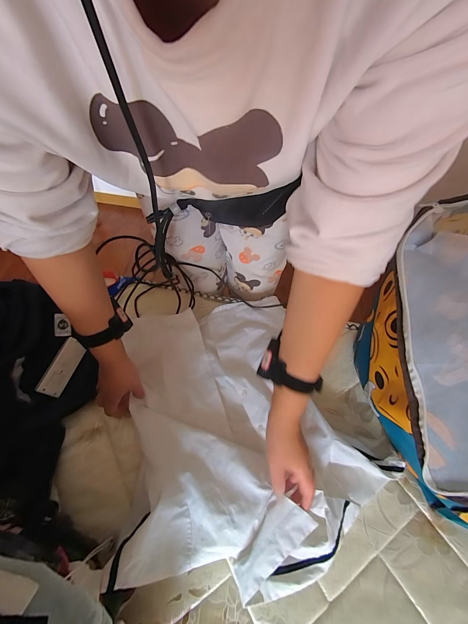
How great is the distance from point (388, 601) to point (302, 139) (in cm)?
60.3

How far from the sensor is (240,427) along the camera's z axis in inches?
19.72

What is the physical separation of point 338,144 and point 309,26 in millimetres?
78

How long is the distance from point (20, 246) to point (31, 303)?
0.996ft

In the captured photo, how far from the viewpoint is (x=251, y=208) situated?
0.46m

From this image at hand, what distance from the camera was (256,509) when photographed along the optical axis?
0.40 metres

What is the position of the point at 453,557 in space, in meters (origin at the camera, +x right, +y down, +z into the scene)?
(0.336, 0.377, 0.404)

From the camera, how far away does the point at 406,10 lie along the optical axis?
0.13m

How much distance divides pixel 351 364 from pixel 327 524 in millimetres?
307

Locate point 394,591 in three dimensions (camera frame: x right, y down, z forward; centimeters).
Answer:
(23.4, 40.7, 38.4)

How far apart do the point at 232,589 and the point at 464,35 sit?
2.008 ft

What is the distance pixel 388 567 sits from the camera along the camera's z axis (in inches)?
15.70

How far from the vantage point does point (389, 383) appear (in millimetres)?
396

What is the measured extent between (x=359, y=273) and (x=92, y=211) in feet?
1.05

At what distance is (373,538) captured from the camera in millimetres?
420

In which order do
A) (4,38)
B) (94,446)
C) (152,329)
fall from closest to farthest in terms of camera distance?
(4,38) → (94,446) → (152,329)

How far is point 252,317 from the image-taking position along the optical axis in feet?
2.12

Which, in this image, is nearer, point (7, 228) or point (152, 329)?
point (7, 228)

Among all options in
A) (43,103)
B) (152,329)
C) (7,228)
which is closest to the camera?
(43,103)

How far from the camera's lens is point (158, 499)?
0.40m

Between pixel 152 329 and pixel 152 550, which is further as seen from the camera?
pixel 152 329

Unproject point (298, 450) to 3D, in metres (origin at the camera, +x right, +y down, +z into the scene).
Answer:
(0.090, 0.193, 0.367)

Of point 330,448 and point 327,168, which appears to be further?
point 330,448
